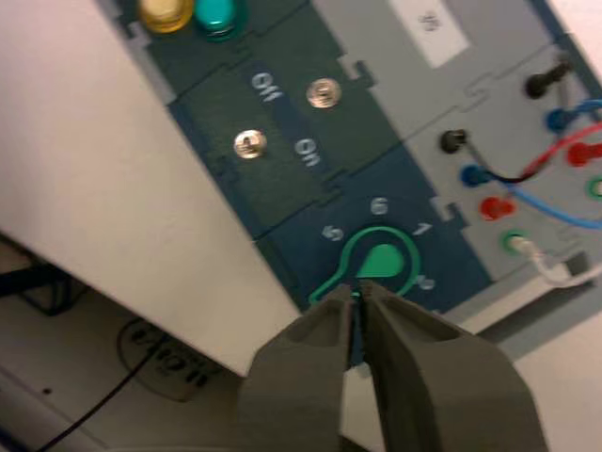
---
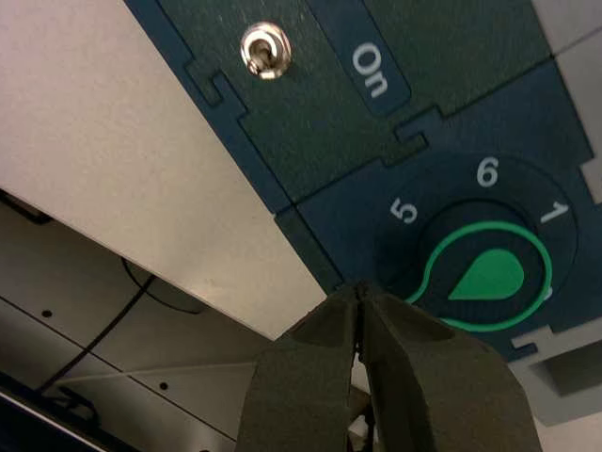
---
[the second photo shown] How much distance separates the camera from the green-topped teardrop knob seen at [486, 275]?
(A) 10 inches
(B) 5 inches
B
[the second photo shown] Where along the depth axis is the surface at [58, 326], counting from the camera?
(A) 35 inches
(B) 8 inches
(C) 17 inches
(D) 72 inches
C
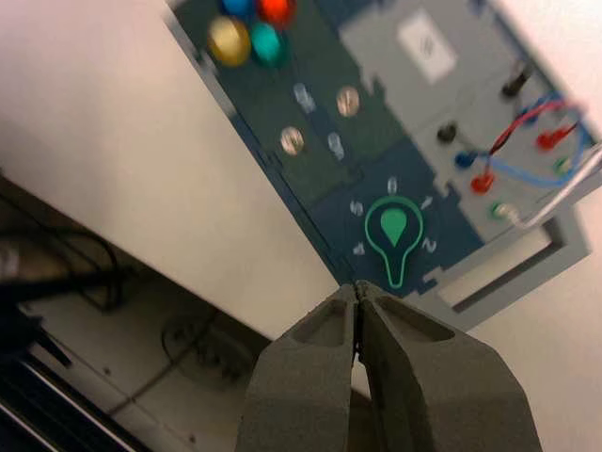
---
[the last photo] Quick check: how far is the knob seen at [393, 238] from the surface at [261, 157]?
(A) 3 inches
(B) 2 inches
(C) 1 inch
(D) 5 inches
D
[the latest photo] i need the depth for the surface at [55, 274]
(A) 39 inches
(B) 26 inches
B
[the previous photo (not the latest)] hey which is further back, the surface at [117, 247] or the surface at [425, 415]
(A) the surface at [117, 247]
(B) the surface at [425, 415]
A
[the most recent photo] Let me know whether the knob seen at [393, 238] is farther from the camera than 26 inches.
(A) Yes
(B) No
B
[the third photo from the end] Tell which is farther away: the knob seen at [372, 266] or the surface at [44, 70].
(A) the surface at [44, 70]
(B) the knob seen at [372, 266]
A
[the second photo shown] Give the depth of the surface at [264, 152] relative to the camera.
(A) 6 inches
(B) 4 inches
A
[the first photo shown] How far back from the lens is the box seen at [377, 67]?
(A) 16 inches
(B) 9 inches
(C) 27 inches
B
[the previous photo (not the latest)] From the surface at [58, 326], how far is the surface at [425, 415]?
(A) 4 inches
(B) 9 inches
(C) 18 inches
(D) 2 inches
C
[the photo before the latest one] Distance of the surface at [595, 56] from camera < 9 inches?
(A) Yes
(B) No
A
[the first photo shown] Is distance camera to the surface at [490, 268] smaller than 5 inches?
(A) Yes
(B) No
B
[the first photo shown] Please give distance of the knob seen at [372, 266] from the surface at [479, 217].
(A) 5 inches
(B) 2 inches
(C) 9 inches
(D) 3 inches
D
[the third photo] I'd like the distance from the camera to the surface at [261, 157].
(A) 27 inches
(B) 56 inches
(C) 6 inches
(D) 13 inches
D
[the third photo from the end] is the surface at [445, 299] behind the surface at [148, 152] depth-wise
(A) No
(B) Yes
A
